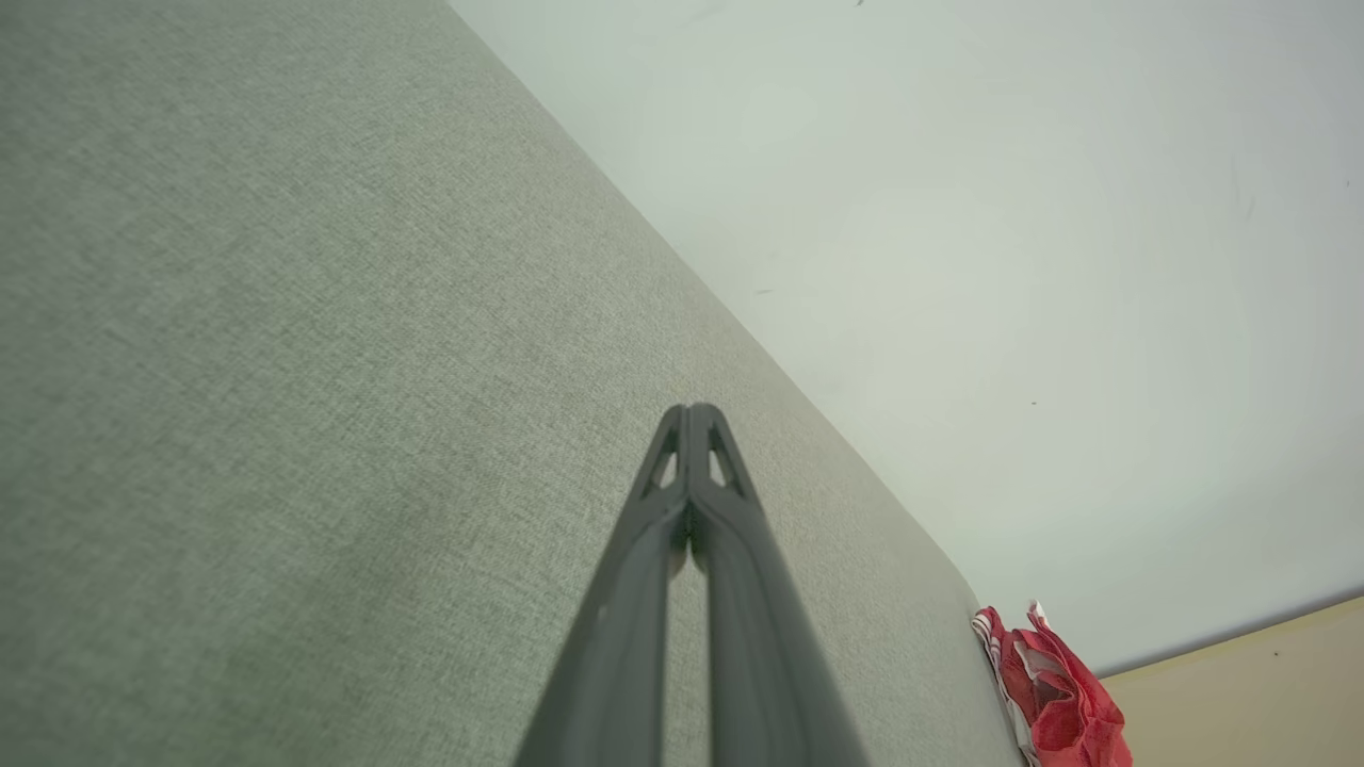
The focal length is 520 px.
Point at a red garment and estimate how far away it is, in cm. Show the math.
Location: (1062, 710)
Opposite edges: (1006, 707), (1091, 674)
Apparent span = sqrt((1091 - 1006)**2 + (707 - 674)**2) = 91 px
Real span ~ 7.5 cm
Distance = focal length * real span / apparent span = 520 * 7.5 / 91 = 42.9 cm
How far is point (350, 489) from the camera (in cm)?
12.9
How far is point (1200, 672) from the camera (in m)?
0.808
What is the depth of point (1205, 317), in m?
0.571
